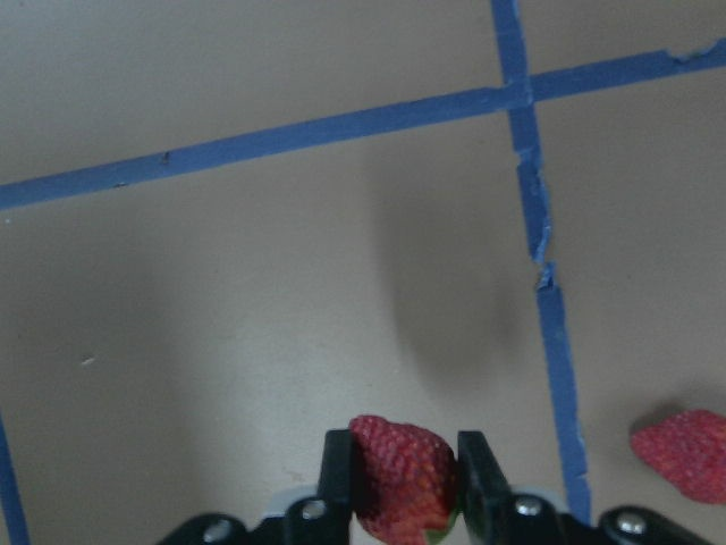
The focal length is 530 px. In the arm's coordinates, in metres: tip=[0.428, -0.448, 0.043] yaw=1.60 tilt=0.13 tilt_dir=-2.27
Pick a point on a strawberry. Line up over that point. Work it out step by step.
Strawberry: pixel (684, 447)
Going straight down, the gripper lands at: (404, 464)
Offset right in the picture ≈ 0.093 m
Offset up in the picture ≈ -0.003 m
Picture right, in the arm's axes = (cos(yaw), sin(yaw)) = (cos(1.60), sin(1.60)) = (-0.029, 1.000)
Picture up, in the arm's axes = (-sin(yaw), cos(yaw)) = (-1.000, -0.029)
Move = offset right * picture right + offset up * picture up = 0.093 * (-0.029, 1.000) + (-0.003) * (-1.000, -0.029) = (0.000, 0.093) m
Goal = tip + move = (0.428, -0.448) + (0.000, 0.093) = (0.428, -0.355) m
Length of the move = sqrt(0.000^2 + 0.093^2) = 0.093 m
Lined up before moving (within 0.02 m)? 0.093 >= 0.02, so no
